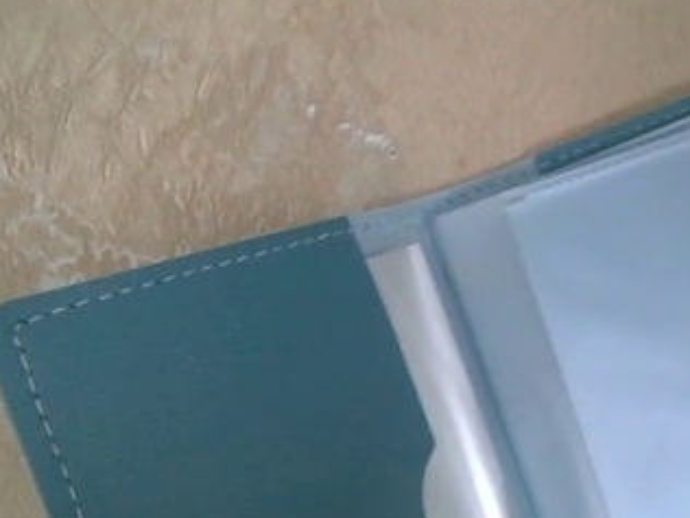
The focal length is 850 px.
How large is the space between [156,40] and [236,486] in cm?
9.4

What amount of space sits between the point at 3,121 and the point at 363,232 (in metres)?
0.072

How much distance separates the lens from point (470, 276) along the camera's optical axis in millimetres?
160

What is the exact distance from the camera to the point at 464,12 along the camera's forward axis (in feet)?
0.539

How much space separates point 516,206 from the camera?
0.159 m

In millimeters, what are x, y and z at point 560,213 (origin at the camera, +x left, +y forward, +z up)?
(-40, 156, 9)

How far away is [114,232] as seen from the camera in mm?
169

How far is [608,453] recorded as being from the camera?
0.494ft

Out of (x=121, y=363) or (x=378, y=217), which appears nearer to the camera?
(x=121, y=363)

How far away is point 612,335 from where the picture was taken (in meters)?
0.153

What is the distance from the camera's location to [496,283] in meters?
0.159

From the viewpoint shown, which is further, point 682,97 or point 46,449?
point 682,97

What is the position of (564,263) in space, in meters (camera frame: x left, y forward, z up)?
(-0.041, 0.155, -0.001)

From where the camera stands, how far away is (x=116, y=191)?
6.68 inches

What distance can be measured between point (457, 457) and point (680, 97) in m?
0.080

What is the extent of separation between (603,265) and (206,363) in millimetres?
77

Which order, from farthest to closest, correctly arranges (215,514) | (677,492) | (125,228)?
(125,228) > (677,492) > (215,514)

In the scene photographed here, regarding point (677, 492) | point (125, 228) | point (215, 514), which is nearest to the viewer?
point (215, 514)

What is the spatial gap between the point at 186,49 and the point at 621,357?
100 mm

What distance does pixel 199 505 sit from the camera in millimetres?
111

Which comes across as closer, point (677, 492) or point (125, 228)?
point (677, 492)

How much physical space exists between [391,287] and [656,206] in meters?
0.052

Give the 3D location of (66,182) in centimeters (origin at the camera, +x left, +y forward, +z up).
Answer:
(5.2, 17.1, 1.4)
